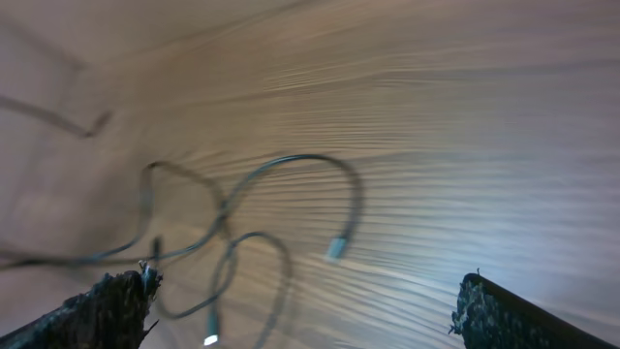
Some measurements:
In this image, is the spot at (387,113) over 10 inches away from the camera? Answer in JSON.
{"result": true}
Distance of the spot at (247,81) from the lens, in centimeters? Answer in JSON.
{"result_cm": 49.4}
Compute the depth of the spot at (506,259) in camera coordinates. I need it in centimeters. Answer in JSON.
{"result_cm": 25.1}
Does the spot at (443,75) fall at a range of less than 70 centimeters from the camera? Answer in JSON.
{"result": true}
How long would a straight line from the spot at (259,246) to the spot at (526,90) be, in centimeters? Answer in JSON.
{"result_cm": 32.0}
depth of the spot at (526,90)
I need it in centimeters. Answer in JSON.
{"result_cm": 28.4}
